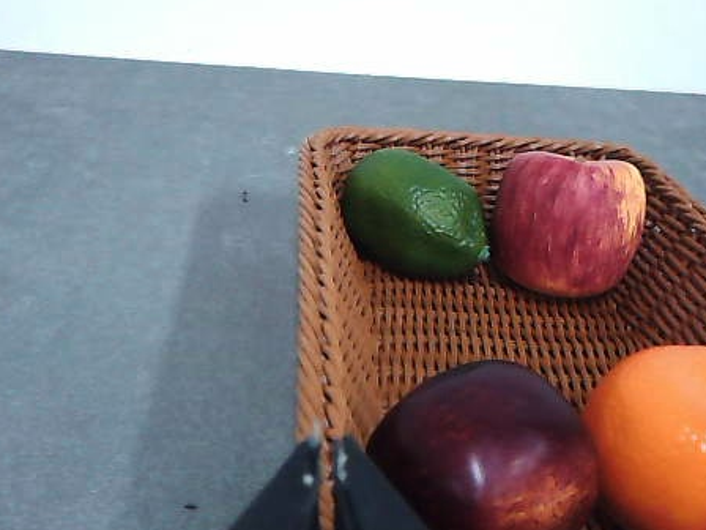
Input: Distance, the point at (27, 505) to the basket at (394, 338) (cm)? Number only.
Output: 16.5
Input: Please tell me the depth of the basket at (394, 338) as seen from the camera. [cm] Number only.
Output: 32.9
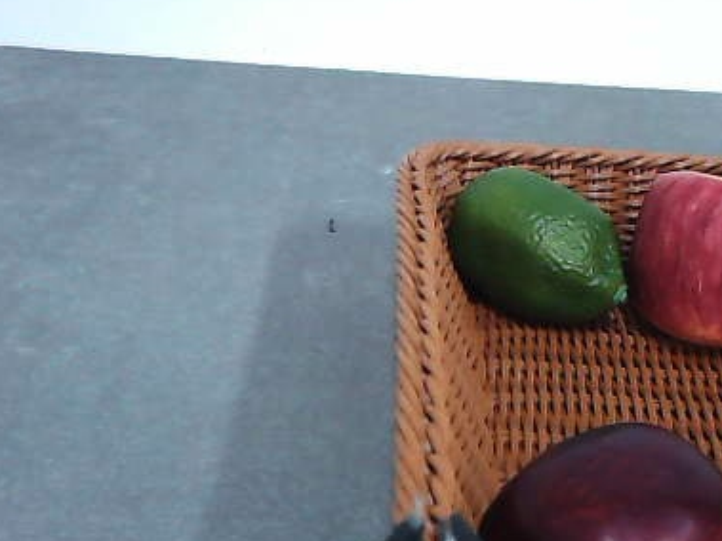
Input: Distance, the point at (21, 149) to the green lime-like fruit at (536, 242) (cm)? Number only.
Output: 34.0
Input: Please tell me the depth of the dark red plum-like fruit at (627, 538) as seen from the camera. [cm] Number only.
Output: 18.8
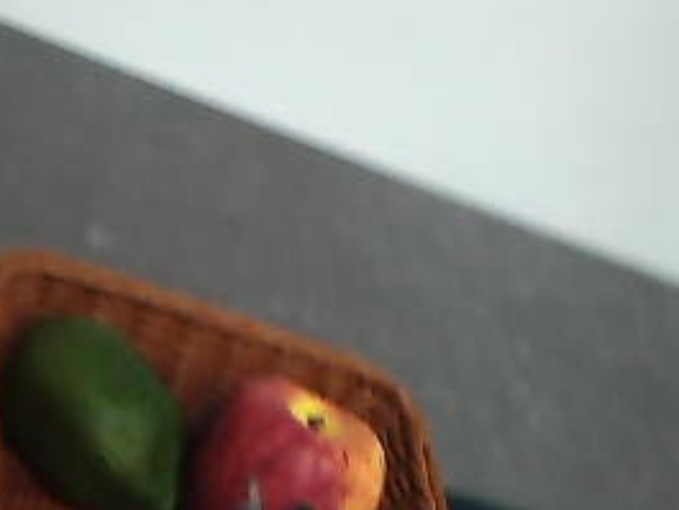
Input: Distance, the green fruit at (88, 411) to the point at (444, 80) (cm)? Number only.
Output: 44.7
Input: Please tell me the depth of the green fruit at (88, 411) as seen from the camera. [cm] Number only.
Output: 40.7
